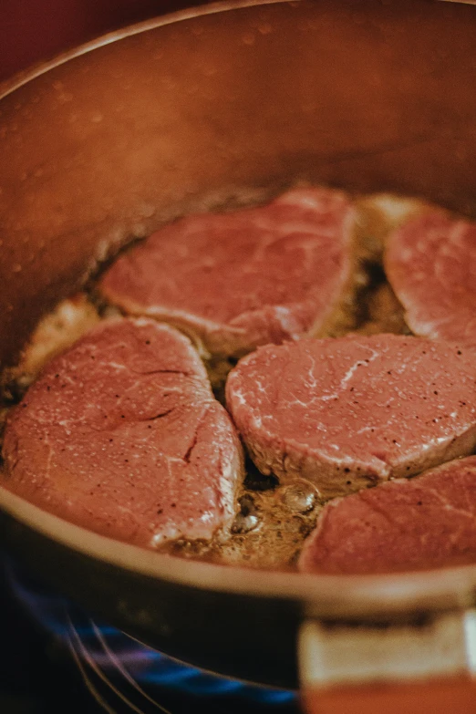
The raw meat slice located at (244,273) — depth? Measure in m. approximately 0.385 meters
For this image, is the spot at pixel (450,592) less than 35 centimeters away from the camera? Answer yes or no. yes
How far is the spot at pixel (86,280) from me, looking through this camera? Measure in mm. approximately 399 millimeters
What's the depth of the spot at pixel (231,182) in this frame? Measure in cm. approximately 42.6 centimeters
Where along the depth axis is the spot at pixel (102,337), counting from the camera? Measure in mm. approximately 364 millimeters
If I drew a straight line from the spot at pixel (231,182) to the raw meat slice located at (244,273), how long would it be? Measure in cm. approximately 5.8 centimeters
